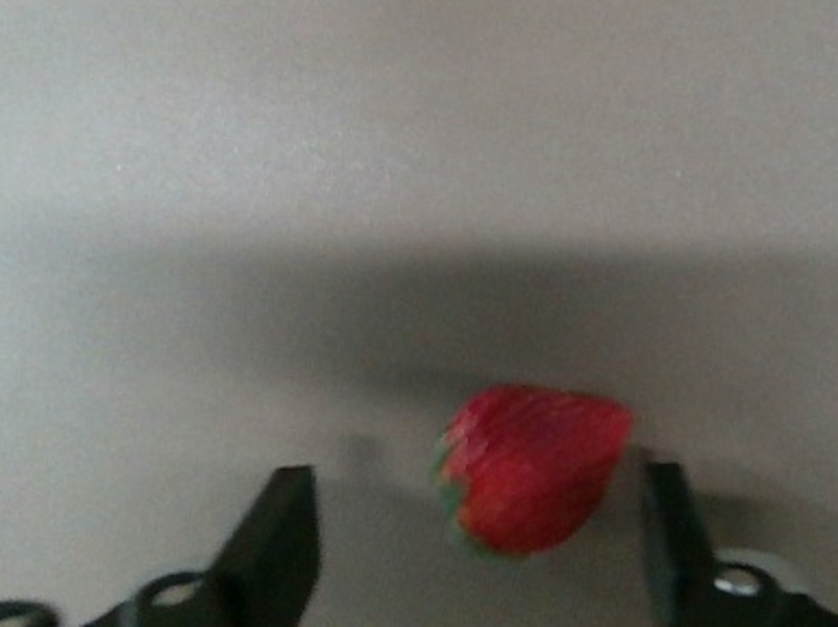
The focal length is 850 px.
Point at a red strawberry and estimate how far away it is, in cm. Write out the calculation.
Pixel: (532, 453)
Opposite edges: (515, 554), (543, 389)
Size in the image = √((543 - 515)² + (554 - 389)²) = 167 px
Actual size ≈ 3.1 cm
Distance = focal length × actual size / size in the image = 850 × 3.1 / 167 = 15.8 cm
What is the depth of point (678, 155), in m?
0.165
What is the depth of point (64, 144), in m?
0.239
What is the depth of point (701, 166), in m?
0.163
